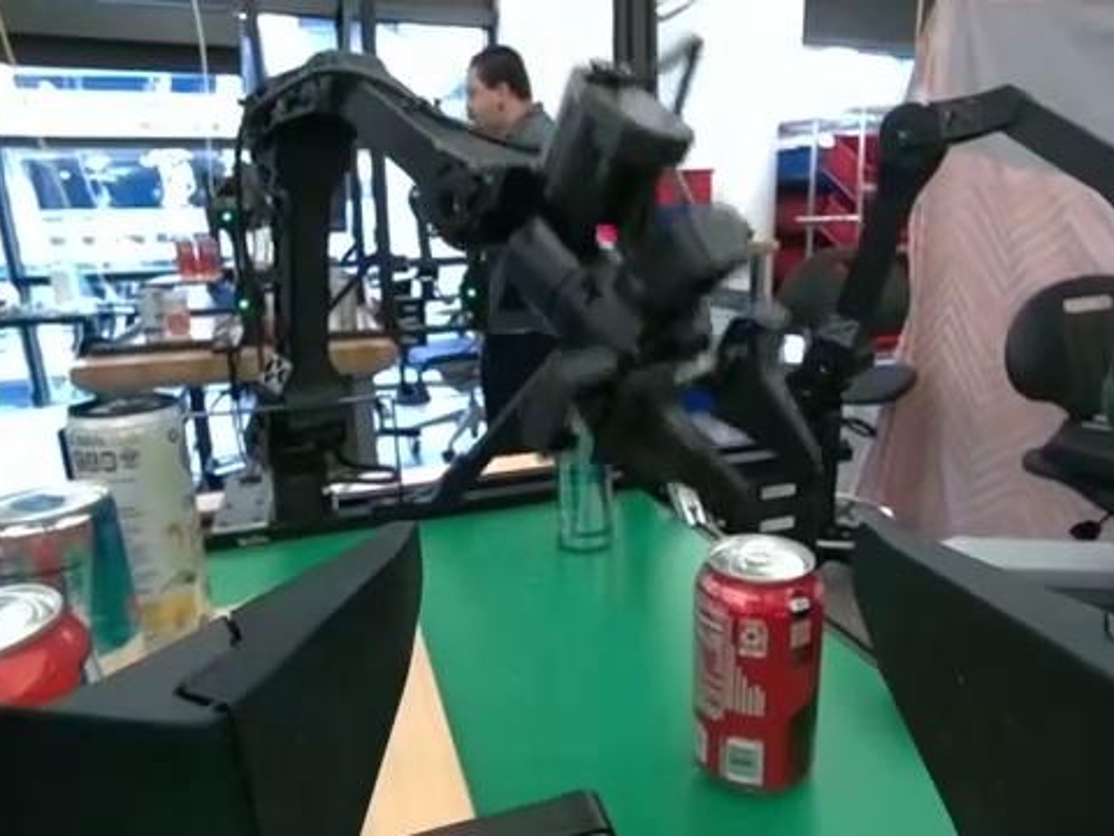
Of the tall white can at (126, 430) and the red can at (760, 591), how many sit further right in the photo than the red can at (760, 591): none or one?
Answer: none
If the image were mirrored left-to-right, which side would the tall white can at (126, 430) be on relative to the red can at (760, 591), right or left?
Answer: right
